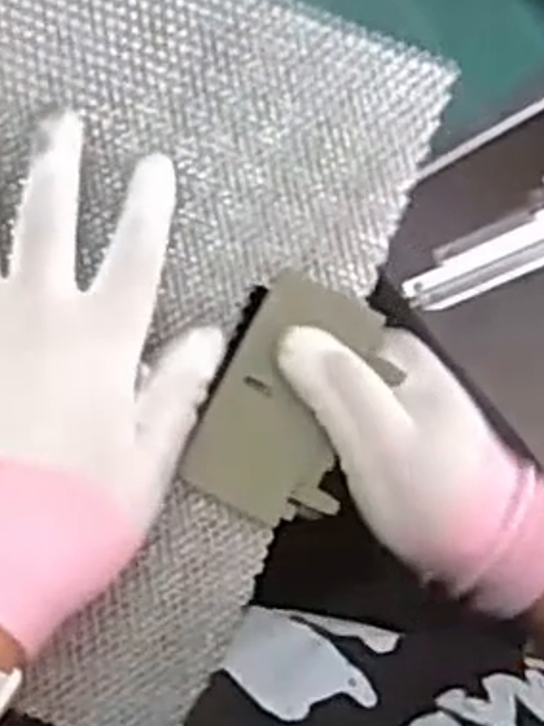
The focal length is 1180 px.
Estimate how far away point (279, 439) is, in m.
0.418
